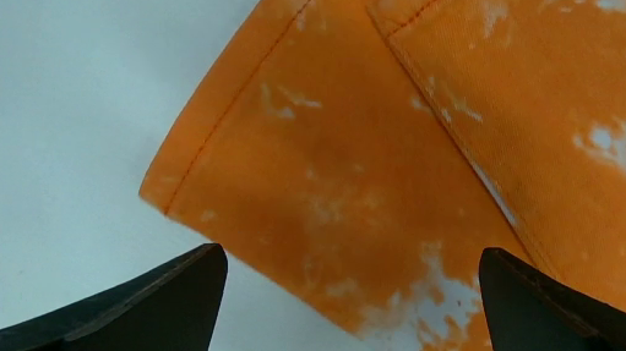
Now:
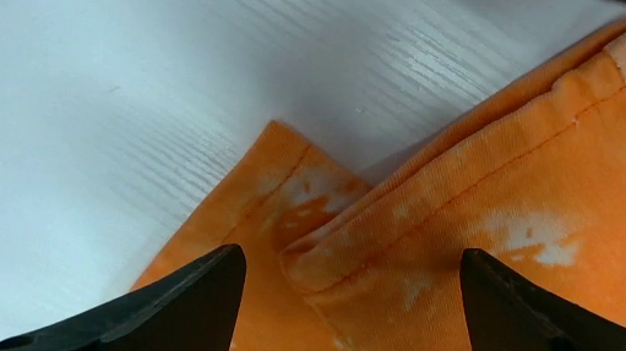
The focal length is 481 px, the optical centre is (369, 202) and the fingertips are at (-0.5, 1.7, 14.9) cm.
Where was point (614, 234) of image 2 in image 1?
out of view
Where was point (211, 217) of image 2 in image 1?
out of view
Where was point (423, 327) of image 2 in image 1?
[500, 56]
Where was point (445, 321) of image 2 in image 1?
[518, 53]
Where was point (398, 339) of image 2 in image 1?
[478, 66]
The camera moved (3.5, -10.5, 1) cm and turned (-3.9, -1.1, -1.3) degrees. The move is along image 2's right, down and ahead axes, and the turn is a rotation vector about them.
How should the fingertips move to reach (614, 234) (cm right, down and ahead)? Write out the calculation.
Same point in image 1: out of view, so can't triangulate
Depth by eye: about 16.4 cm
Right of the camera = (x - centre x) * depth / focal length = (614 - 369) * 16.4 / 481 = 8.4 cm
Down from the camera = (y - centre y) * depth / focal length = (234 - 202) * 16.4 / 481 = 1.1 cm
Offset = (right, down, depth) - fingertips = (8.4, 1.1, 16.4) - (-0.5, 1.7, 14.9) = (8.9, -0.6, 1.5) cm
Between the fingers? no
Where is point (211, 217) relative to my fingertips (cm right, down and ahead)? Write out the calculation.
Same point in image 1: out of view, so can't triangulate
Depth by eye: about 16.0 cm
Right of the camera = (x - centre x) * depth / focal length = (211 - 369) * 16.0 / 481 = -5.3 cm
Down from the camera = (y - centre y) * depth / focal length = (217 - 202) * 16.0 / 481 = 0.5 cm
Offset = (right, down, depth) - fingertips = (-5.3, 0.5, 16.0) - (-0.5, 1.7, 14.9) = (-4.8, -1.2, 1.1) cm
Between the fingers? no
